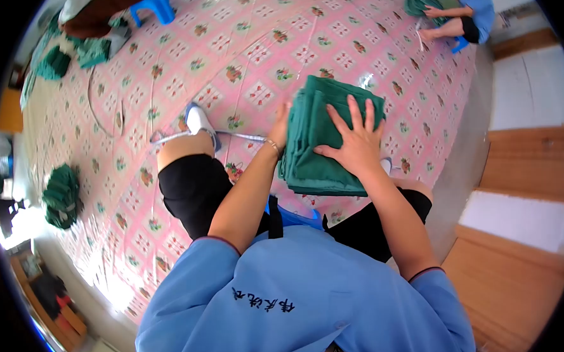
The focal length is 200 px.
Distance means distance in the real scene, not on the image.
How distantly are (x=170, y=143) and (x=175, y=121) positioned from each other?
496 millimetres

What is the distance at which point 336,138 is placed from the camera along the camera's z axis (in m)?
0.386

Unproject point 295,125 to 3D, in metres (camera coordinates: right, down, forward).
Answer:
(0.026, -0.099, 0.372)

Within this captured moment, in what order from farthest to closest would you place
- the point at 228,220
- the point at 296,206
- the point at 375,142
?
the point at 296,206 > the point at 375,142 > the point at 228,220

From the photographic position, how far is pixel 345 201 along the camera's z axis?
0.836 m

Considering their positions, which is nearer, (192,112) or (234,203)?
(234,203)

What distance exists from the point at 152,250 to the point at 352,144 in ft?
3.124

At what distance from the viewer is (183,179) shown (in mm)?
312

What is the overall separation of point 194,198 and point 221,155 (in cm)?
46.2

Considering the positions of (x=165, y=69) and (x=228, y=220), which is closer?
(x=228, y=220)

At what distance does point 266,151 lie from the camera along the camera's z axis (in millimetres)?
384

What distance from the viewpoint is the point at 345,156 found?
36.8cm

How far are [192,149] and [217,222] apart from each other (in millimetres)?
143

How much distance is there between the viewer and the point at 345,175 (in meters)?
0.378

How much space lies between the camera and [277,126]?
40.9cm

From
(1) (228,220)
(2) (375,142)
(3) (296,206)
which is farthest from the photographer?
(3) (296,206)

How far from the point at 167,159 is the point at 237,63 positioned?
628 mm

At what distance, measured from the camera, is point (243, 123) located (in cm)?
76.0

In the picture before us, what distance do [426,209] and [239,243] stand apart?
1.469 ft

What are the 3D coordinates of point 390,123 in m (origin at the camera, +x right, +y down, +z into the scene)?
(0.541, -0.261, 0.842)

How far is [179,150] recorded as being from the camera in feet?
1.041

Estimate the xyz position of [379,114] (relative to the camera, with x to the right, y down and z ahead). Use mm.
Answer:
(213, -134, 373)
